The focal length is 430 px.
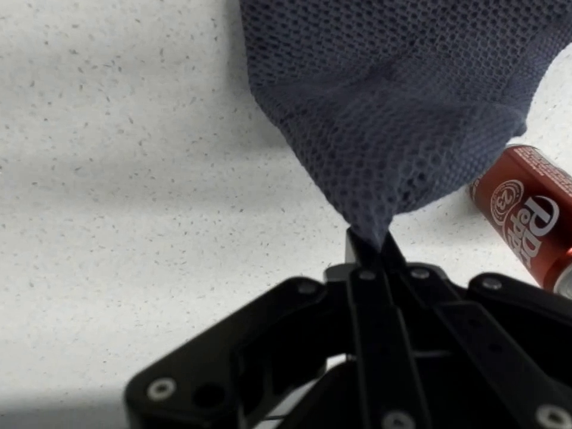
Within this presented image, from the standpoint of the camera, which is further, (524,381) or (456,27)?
(456,27)

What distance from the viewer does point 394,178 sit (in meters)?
0.152

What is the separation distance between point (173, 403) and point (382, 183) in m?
0.098

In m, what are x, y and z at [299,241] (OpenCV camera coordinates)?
(0.010, 0.021, 0.334)

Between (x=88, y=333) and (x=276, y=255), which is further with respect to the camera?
(x=88, y=333)

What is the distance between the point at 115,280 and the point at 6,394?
0.185 m

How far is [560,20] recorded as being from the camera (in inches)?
8.88

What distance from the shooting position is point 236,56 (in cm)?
24.2

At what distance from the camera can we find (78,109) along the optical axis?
250mm

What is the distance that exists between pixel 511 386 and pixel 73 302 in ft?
1.114

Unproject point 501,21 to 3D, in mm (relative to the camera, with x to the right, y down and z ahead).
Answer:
(112, -100, 223)

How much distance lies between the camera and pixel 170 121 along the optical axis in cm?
26.1

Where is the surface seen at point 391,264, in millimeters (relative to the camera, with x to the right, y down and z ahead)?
(32, 15, 133)

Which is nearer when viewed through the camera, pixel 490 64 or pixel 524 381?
pixel 524 381

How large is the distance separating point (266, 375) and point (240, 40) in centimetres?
18.8

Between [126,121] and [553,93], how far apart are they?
0.892 feet

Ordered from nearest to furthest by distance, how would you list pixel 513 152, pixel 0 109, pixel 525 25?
pixel 525 25 → pixel 0 109 → pixel 513 152

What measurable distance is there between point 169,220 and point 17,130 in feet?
0.345

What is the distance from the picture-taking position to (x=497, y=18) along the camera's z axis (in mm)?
223

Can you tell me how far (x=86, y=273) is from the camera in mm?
327

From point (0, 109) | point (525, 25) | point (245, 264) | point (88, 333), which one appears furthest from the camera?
point (88, 333)

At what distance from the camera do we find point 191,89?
25.1cm

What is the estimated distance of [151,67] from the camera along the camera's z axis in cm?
24.0
